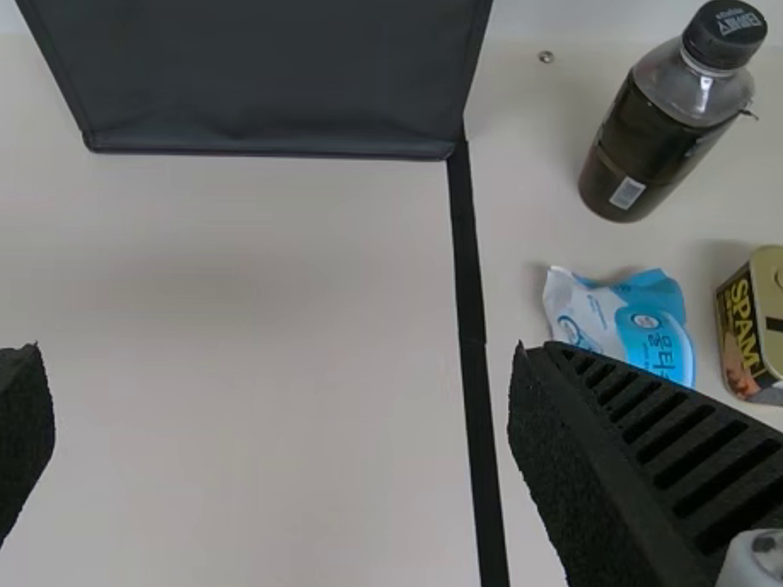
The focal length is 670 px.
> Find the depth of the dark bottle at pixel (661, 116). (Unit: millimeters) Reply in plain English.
Relative to the camera, the dark bottle at pixel (661, 116) sits at a depth of 414 mm.
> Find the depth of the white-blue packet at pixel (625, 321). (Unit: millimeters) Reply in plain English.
Relative to the camera, the white-blue packet at pixel (625, 321) sits at a depth of 412 mm.
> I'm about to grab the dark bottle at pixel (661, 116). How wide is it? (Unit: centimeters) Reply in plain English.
Side to side, the width of the dark bottle at pixel (661, 116) is about 7.2 cm.
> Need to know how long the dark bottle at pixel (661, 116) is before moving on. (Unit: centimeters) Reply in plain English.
The longest measurement of the dark bottle at pixel (661, 116) is around 16.7 cm.
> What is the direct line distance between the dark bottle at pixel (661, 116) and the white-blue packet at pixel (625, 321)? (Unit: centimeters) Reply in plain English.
The direct distance between the dark bottle at pixel (661, 116) and the white-blue packet at pixel (625, 321) works out to 13.0 cm.
